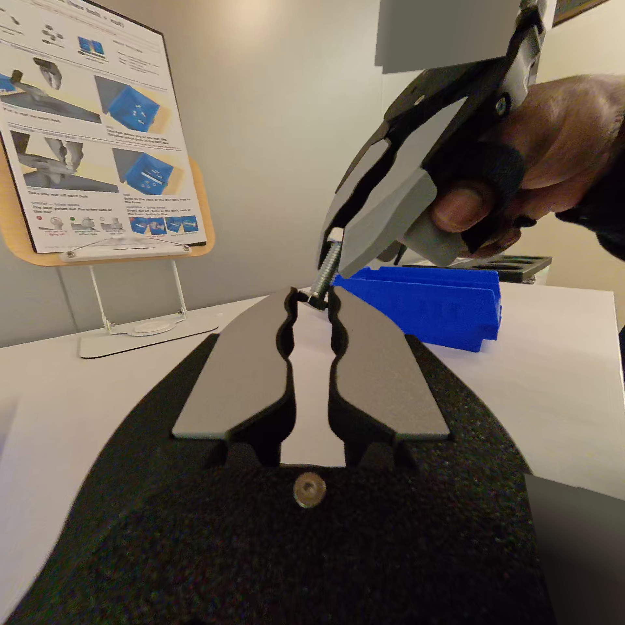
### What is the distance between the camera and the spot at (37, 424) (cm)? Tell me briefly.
In this image, the depth of the spot at (37, 424) is roughly 26.7 cm.

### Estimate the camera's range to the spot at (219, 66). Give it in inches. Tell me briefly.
The z-distance from the camera to the spot at (219, 66) is 25.0 in.

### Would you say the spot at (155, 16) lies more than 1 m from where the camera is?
no

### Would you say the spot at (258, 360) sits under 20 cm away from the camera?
yes

